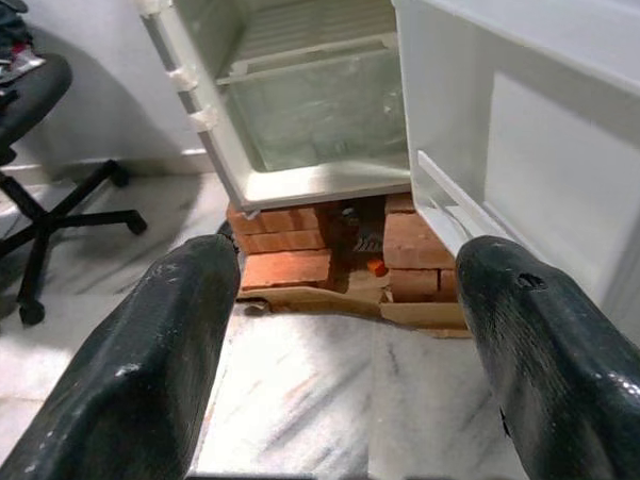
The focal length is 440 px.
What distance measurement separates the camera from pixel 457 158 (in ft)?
1.880

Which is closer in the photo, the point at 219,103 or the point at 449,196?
the point at 449,196

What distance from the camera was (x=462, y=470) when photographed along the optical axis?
0.688m

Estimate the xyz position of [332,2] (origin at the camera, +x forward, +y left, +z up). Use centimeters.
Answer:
(83.6, -2.5, 46.5)

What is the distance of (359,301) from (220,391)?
0.333m

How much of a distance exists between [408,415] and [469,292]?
2.439ft

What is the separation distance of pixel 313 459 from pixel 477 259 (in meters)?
0.763

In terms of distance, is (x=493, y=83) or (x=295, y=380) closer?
(x=493, y=83)

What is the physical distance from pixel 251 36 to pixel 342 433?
751 millimetres

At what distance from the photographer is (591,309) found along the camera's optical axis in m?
0.065

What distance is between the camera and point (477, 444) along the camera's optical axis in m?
0.708

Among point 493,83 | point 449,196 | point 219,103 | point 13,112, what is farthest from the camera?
point 13,112

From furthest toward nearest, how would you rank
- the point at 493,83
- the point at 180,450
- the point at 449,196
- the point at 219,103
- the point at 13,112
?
the point at 13,112 → the point at 219,103 → the point at 449,196 → the point at 493,83 → the point at 180,450

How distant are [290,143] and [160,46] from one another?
0.307m

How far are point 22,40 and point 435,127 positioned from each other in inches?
40.80

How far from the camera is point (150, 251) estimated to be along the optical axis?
3.940 ft

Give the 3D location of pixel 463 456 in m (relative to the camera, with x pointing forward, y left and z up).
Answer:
(0.701, -0.233, -0.350)

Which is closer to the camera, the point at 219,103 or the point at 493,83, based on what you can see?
the point at 493,83

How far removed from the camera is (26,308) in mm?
1095

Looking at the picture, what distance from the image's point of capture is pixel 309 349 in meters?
0.887

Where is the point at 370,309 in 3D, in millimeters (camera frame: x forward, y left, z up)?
(888, -102, -142)

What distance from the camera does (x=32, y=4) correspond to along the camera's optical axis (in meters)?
1.086

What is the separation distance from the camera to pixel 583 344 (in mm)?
60
